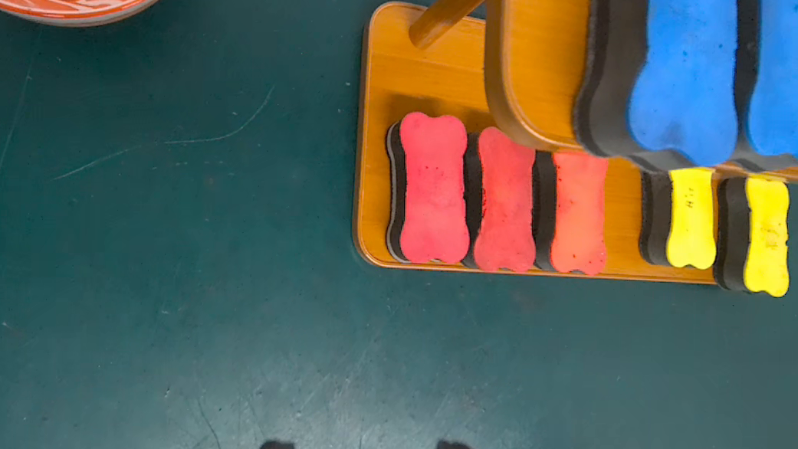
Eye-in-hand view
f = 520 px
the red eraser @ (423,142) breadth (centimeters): 3.6
